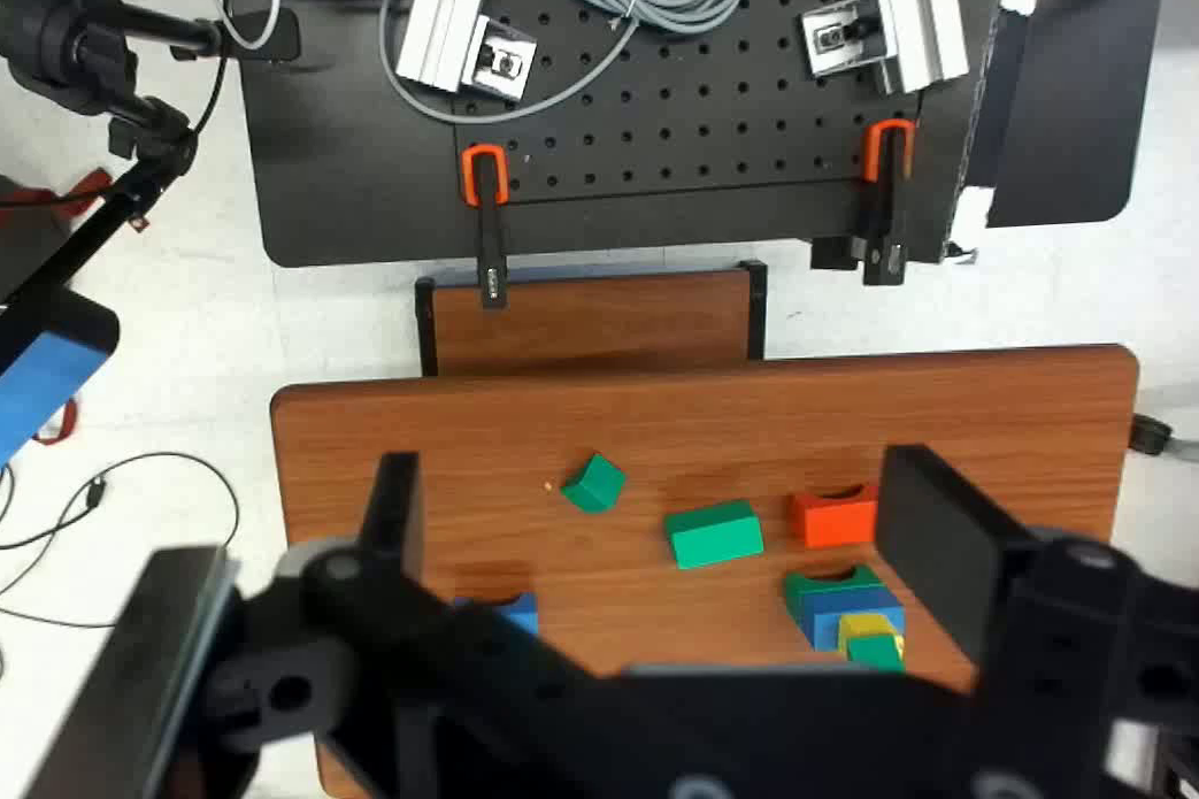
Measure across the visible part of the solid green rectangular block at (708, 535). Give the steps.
Physical size ≈ 6.2 cm
Opposite edges: (671, 544), (759, 524)
Size in the image = √((759 − 671)² + (544 − 524)²) = 90 px
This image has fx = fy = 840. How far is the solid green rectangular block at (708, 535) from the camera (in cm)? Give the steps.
Distance from the camera = focal length × physical size / size in the image = 840 × 6.2 / 90 = 57.9 cm
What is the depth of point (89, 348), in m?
0.353
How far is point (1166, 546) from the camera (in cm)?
150.3
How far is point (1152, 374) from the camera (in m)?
1.374
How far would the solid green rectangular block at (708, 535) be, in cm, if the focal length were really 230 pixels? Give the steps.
Distance from the camera = focal length × physical size / size in the image = 230 × 6.2 / 90 = 15.8 cm
